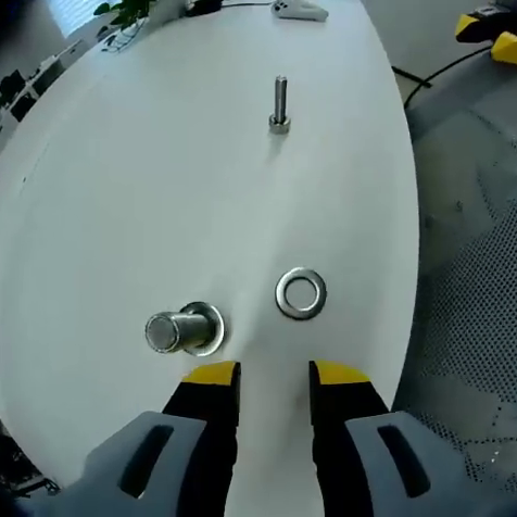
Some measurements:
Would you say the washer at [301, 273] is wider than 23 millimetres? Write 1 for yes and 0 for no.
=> 1
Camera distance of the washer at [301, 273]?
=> From the viewpoint of this photo, the washer at [301, 273] is 169 millimetres away.
